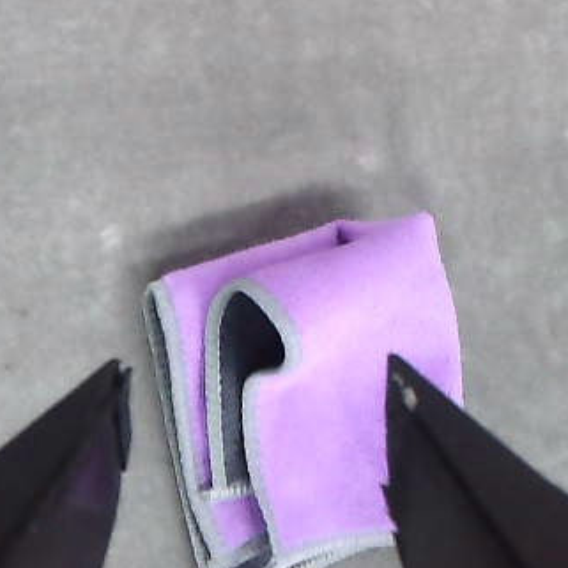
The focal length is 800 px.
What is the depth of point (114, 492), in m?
0.112
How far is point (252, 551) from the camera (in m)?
0.308
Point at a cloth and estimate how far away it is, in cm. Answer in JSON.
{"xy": [237, 308], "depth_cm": 29.7}
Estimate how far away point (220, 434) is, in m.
0.302
